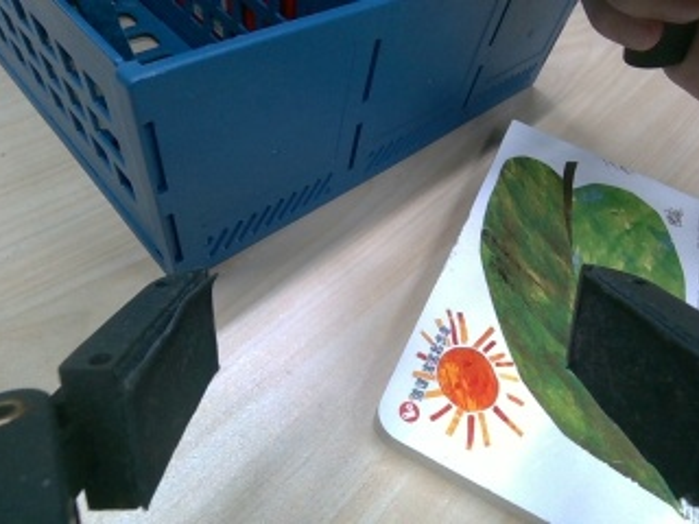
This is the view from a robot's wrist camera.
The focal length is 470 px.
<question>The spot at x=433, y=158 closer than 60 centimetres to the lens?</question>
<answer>Yes</answer>
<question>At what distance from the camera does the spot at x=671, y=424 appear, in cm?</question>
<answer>~7.3 centimetres</answer>
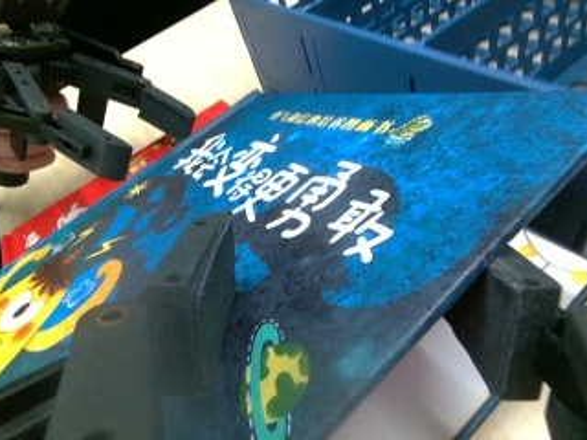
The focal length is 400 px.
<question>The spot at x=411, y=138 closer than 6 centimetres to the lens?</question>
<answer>No</answer>
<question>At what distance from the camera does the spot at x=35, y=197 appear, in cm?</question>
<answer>~34.5 centimetres</answer>
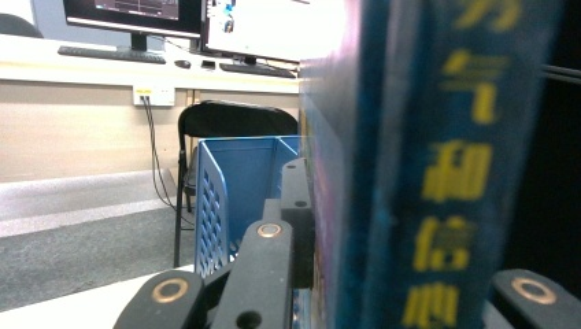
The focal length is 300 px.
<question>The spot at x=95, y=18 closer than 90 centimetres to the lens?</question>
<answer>No</answer>
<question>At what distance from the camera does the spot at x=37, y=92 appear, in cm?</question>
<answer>~112.7 centimetres</answer>
